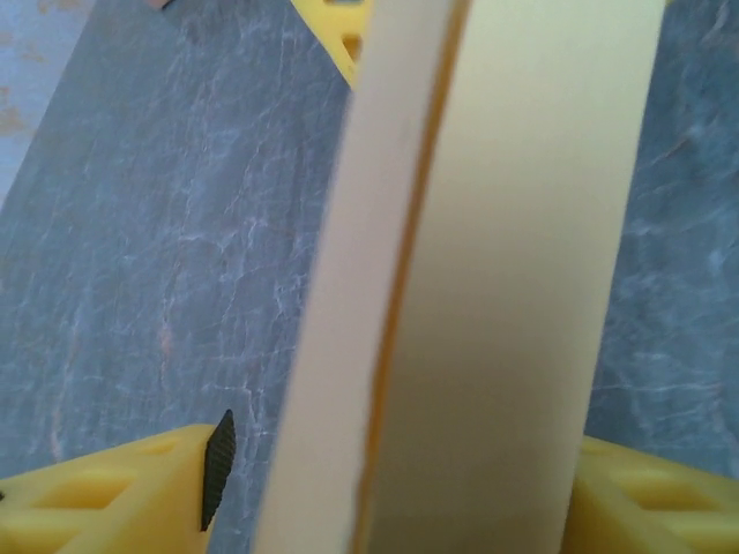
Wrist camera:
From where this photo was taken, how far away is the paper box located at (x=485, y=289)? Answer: 0.054 m
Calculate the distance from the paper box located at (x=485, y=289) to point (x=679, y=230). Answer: 0.120 m
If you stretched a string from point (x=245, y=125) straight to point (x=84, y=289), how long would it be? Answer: 0.170 m
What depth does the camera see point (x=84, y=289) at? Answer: 0.322 m
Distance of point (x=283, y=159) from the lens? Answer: 0.247 m
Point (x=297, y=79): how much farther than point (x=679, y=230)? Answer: 0.121 m
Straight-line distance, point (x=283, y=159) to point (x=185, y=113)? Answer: 0.118 m
